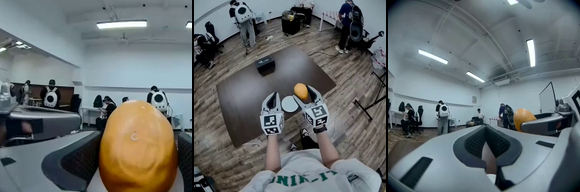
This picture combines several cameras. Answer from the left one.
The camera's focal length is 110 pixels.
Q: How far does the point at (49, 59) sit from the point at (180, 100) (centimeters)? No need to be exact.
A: 680 centimeters
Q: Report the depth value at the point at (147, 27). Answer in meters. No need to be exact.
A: 2.99 meters
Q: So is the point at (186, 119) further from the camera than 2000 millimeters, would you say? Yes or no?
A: yes
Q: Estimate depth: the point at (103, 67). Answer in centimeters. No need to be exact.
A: 452 centimeters
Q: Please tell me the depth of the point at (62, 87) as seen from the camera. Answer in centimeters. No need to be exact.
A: 561 centimeters
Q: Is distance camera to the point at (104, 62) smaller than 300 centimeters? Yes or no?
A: no
